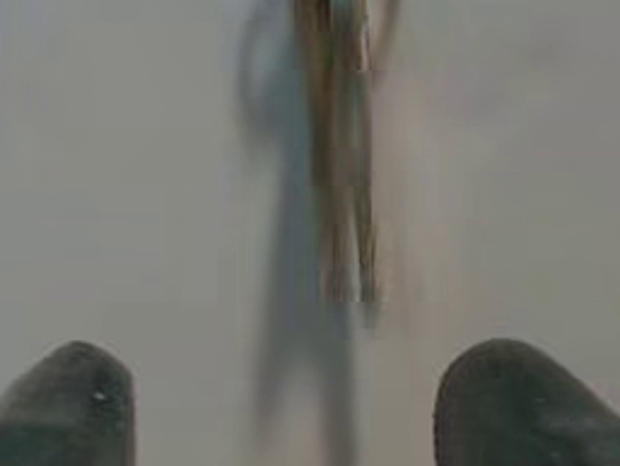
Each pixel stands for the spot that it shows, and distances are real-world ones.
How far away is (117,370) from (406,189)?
5.5cm

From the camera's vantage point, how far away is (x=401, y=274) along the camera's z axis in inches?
5.38

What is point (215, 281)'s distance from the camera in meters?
0.15

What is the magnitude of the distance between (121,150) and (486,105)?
0.183 feet

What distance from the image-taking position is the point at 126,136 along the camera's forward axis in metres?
0.15

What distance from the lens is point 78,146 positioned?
0.15 meters

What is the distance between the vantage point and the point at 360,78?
0.14 metres

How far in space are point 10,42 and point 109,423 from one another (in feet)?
0.31

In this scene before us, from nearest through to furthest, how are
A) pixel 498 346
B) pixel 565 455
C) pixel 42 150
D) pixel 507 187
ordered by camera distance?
1. pixel 565 455
2. pixel 498 346
3. pixel 507 187
4. pixel 42 150

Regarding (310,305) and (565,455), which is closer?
(565,455)

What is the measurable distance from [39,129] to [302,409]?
0.202 ft

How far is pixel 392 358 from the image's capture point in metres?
0.14

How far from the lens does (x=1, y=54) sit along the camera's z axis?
0.16m

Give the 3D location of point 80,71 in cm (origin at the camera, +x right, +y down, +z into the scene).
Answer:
(-3.6, -2.5, 15.2)

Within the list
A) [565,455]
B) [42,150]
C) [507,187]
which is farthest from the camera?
[42,150]

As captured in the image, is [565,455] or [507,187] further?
[507,187]

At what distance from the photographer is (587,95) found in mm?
126

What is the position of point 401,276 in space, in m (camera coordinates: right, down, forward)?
(0.012, 0.006, 0.137)

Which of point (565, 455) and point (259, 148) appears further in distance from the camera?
point (259, 148)

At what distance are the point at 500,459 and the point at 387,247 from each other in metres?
0.06

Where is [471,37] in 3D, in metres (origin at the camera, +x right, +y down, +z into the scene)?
(0.020, -0.024, 0.129)

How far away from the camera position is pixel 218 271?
0.15m
